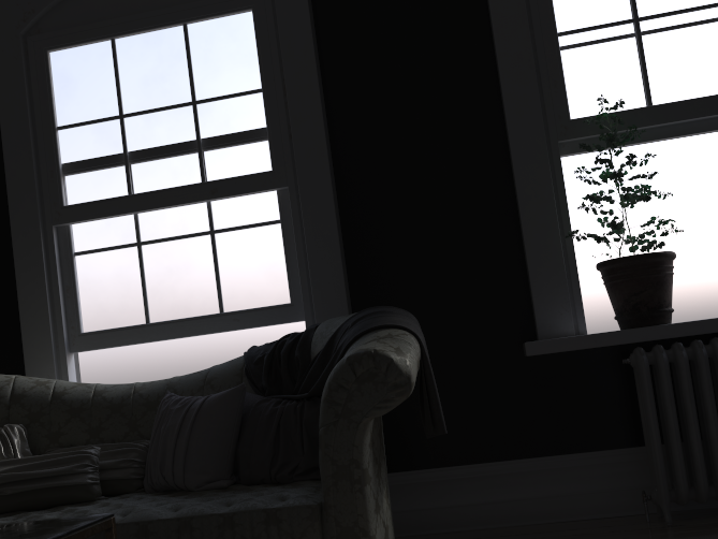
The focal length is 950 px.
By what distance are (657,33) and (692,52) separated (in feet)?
0.64

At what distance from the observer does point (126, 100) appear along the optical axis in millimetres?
5291

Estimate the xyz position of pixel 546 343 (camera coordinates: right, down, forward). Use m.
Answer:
(0.90, 0.36, 4.65)

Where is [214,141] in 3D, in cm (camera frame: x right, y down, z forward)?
(-79, -70, 520)

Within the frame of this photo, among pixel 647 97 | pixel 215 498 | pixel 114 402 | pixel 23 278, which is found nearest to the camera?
pixel 215 498

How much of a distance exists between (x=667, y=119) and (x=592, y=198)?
2.01 ft

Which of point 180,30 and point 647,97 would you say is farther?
point 180,30

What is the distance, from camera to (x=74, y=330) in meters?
5.24

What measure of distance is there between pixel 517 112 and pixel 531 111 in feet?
0.23

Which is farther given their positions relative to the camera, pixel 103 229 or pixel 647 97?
pixel 103 229

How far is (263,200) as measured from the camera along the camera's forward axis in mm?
5187

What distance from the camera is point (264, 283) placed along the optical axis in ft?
16.9

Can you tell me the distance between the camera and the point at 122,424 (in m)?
4.48

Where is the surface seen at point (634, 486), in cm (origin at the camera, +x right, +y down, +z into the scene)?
(137, 108, 479)

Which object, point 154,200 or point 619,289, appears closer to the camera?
point 619,289

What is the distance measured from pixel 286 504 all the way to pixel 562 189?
2.33 m

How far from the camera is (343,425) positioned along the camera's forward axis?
3360mm

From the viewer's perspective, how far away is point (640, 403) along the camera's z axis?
4.66 meters

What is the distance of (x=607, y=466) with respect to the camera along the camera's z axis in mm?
4819

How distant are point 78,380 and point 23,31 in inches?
80.6

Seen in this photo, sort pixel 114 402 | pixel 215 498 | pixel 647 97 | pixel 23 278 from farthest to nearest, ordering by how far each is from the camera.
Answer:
pixel 23 278, pixel 647 97, pixel 114 402, pixel 215 498

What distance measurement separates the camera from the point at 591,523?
4.68m

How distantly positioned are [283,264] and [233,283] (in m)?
0.30
